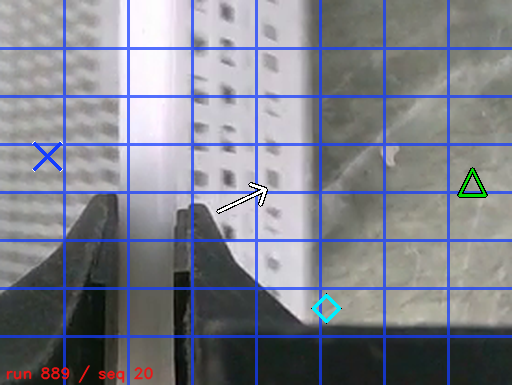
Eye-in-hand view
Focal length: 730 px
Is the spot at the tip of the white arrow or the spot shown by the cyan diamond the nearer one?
spot at the tip of the white arrow
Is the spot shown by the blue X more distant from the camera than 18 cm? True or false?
True.
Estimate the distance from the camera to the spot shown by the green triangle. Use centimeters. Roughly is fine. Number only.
32
